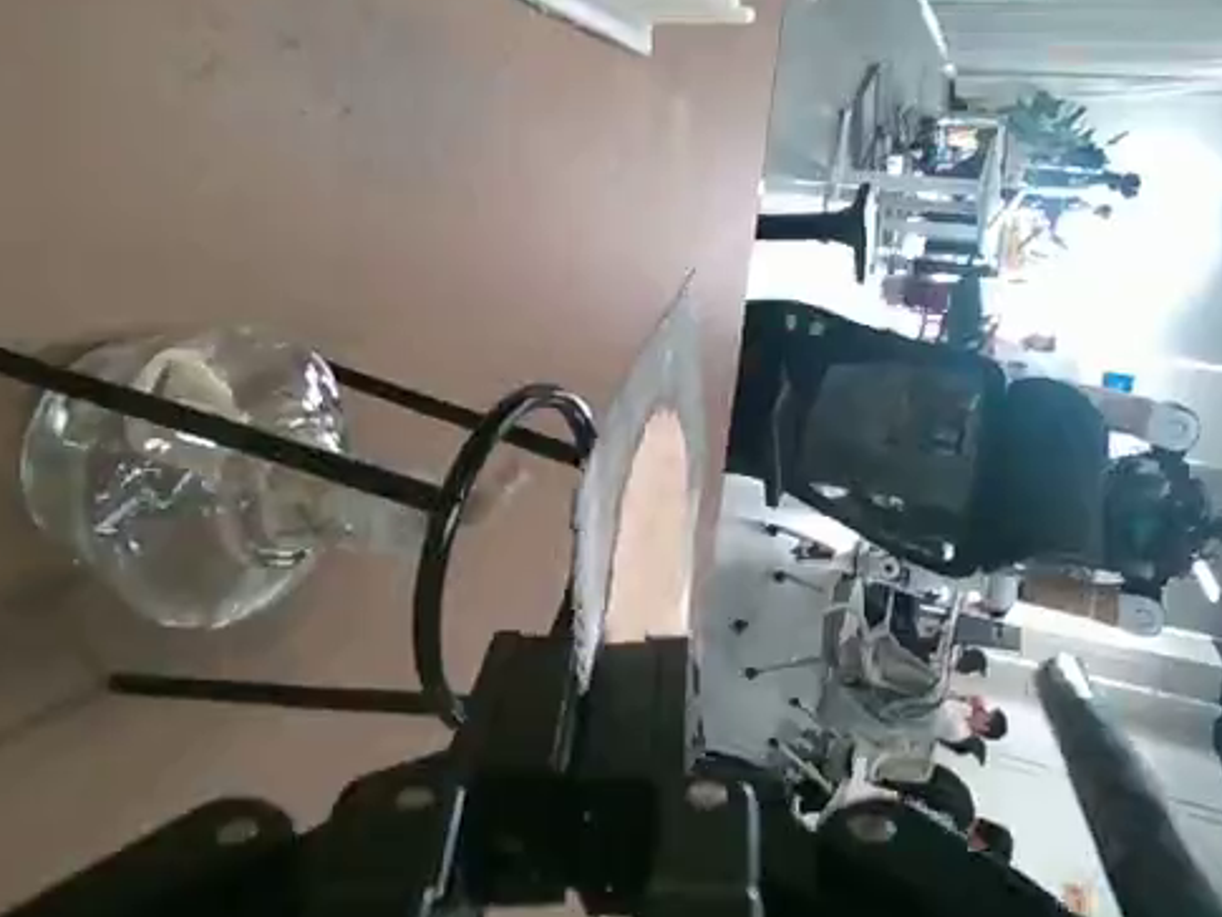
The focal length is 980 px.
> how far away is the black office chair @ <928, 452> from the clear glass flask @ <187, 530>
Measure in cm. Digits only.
165.7
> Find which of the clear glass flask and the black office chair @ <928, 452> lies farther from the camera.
black office chair
